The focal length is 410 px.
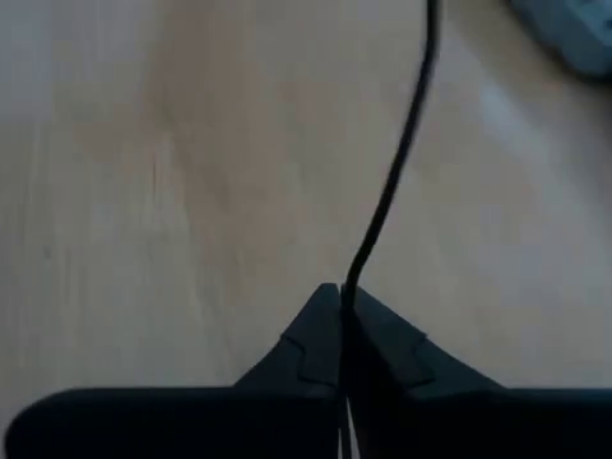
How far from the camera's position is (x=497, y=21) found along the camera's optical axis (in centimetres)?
20.0

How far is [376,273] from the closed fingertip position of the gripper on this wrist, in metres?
0.034

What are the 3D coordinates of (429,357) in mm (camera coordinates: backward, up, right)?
(-67, -21, 20)

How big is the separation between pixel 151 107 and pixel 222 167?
39 mm

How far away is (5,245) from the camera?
0.131 m

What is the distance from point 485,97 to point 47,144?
0.175 metres

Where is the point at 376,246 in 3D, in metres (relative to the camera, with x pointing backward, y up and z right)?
(-0.144, -0.006, 0.024)

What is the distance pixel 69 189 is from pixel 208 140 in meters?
0.051

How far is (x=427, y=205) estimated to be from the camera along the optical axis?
0.153 meters

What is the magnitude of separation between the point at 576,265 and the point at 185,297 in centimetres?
13.6

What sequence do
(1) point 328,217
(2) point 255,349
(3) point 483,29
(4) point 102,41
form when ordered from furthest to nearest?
(3) point 483,29 > (4) point 102,41 > (1) point 328,217 > (2) point 255,349

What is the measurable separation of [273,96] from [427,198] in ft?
0.239

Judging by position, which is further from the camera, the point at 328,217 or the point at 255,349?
the point at 328,217

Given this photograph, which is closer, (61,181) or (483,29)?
(61,181)

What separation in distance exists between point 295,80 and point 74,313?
0.390 feet

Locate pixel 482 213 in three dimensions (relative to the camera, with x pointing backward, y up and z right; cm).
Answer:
(-15.4, 0.6, 6.5)

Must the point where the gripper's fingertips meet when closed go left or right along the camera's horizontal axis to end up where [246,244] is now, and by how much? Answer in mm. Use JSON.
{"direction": "left", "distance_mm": 29}

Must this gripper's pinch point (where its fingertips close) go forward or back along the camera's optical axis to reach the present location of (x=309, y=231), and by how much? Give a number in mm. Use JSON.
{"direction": "forward", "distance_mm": 34}

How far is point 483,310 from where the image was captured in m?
0.138

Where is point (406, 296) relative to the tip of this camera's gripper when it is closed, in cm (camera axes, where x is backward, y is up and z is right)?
(-2.8, -0.3, 2.4)

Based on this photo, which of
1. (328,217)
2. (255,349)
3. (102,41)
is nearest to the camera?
(255,349)

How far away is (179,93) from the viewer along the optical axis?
16.3 centimetres

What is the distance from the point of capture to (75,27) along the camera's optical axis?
0.564 ft

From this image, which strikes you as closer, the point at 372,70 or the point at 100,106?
the point at 100,106

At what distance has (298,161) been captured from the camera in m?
0.155

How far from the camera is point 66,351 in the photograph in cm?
12.0

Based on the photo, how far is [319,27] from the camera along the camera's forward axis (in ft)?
0.611
